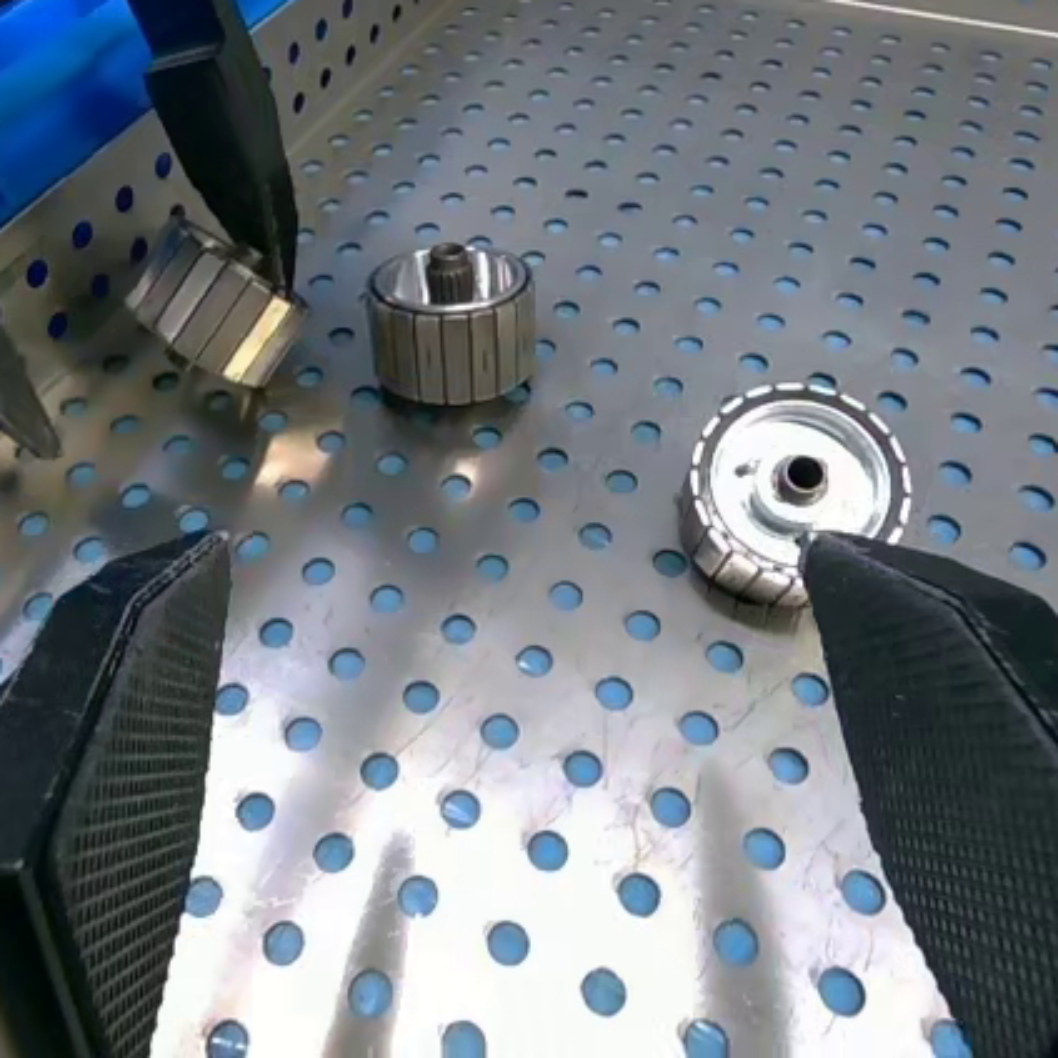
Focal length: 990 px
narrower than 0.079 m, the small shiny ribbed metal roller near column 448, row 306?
yes
